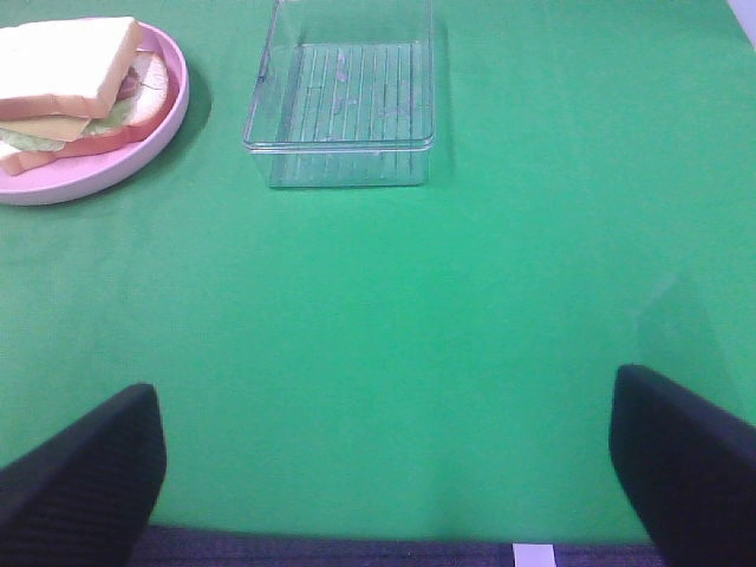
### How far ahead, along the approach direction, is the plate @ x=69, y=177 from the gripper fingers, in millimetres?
349 mm.

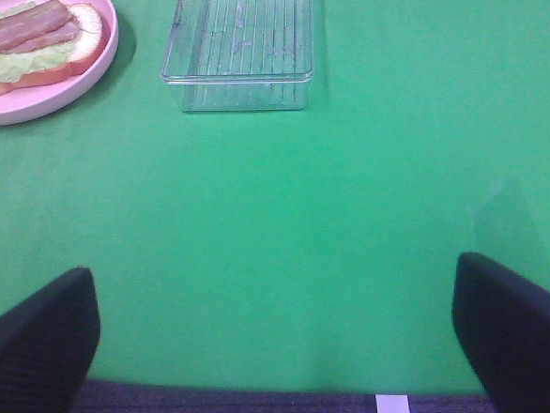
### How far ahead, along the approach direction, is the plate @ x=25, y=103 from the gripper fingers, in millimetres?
353 mm.

